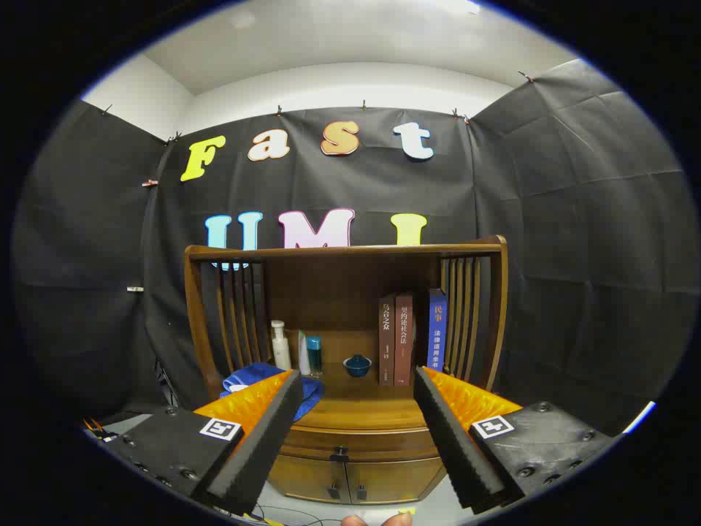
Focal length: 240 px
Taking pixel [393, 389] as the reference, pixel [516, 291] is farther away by 30.0 centimeters.
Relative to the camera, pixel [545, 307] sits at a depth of 64.7 centimeters.
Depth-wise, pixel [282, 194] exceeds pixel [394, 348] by 53.5 centimeters.
